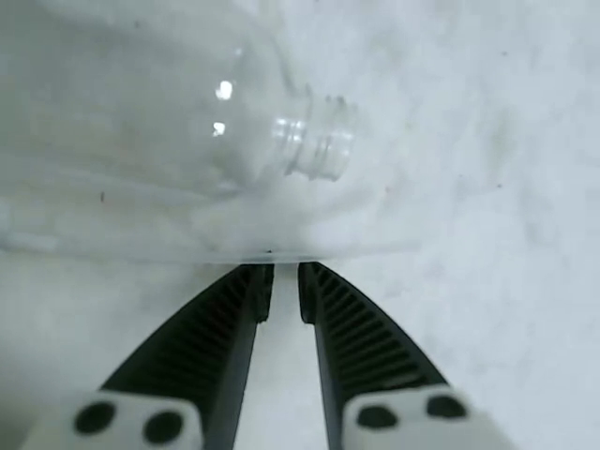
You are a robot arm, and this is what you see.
The spot at pixel <450, 14> or the spot at pixel <543, 285>: which one is nearer the camera?
Answer: spot at pixel <450, 14>
Is the spot at pixel <380, 55> nearer than 20cm to the camera or not? Write 1 for yes and 0 for no.
Answer: 1
The spot at pixel <543, 285> and the spot at pixel <380, 55>: distance in cm?
Answer: 10.2
I'm trying to figure out how much farther back the spot at pixel <469, 179> is than the spot at pixel <142, 365>. Any idea in cm?
Answer: 5.3
Now find how far the spot at pixel <510, 332> is from the spot at pixel <450, 14>. [cm]
Answer: 11.3
